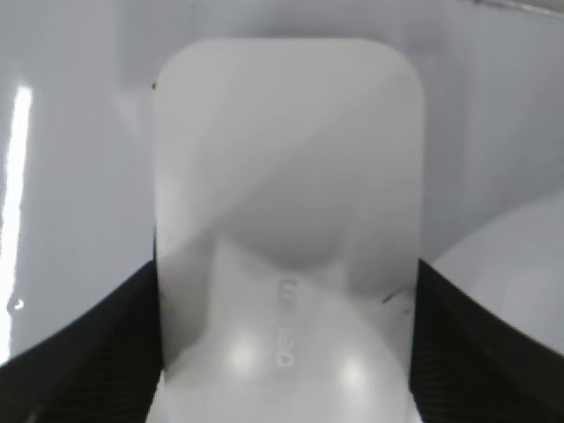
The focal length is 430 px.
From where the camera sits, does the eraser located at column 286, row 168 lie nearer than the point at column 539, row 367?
No
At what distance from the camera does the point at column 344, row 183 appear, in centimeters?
Approximately 9.5 cm
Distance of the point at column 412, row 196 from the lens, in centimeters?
Approximately 9.6 cm
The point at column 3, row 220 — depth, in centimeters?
Approximately 13.8 cm
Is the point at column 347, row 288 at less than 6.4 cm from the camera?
No
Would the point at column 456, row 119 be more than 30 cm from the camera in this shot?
No
